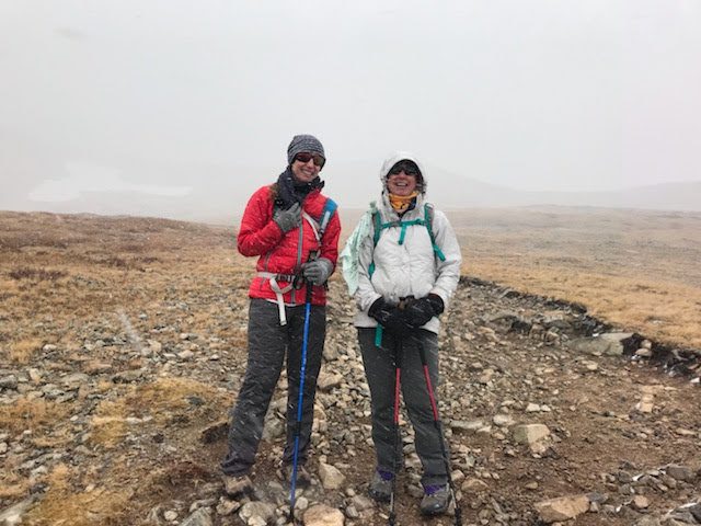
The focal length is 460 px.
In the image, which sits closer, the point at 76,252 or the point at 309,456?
the point at 309,456

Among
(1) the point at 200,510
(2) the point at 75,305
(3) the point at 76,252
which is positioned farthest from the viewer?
(3) the point at 76,252

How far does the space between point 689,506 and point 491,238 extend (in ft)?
179

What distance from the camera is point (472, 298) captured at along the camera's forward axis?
52.7 feet

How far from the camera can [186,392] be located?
7234mm

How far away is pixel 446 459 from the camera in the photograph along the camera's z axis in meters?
4.86

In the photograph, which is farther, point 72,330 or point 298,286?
point 72,330

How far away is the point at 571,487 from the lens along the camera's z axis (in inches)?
223

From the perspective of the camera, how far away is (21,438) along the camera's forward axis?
233 inches

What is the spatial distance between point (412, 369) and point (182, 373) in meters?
5.09

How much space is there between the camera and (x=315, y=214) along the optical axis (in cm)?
520

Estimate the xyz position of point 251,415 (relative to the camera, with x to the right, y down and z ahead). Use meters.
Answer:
(-1.10, 1.69, 5.03)

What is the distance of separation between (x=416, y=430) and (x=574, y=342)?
7.82m

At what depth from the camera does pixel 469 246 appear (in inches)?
1812

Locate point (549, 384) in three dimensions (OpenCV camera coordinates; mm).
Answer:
(3962, 2412, 9070)

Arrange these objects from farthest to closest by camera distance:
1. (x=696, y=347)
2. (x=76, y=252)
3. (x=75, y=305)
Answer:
(x=76, y=252) → (x=75, y=305) → (x=696, y=347)

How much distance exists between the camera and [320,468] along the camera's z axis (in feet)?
18.1

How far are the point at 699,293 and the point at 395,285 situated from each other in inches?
779

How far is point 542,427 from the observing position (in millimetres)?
6992

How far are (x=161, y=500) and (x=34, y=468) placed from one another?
1.79m

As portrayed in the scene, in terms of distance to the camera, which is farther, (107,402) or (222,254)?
(222,254)

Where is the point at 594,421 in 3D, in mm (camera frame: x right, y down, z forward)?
(3995, 2595, 7461)

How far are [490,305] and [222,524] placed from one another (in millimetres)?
12259
